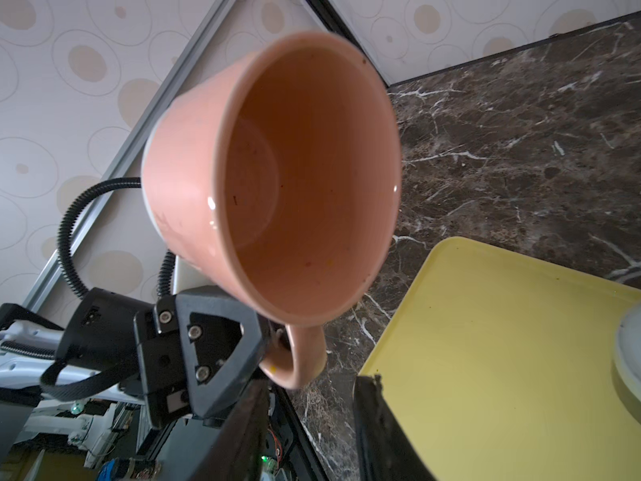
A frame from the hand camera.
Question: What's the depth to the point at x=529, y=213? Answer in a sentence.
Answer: From where the picture was taken, the point at x=529, y=213 is about 347mm away.

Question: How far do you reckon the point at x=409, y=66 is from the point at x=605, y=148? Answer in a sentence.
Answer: The 3D distance between the point at x=409, y=66 and the point at x=605, y=148 comes to 499mm.

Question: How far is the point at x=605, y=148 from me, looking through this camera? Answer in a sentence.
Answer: The camera sees the point at x=605, y=148 at a depth of 321mm.

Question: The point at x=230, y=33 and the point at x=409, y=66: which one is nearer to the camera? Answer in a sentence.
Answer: Of the point at x=230, y=33 and the point at x=409, y=66, nearest the camera position is the point at x=230, y=33.

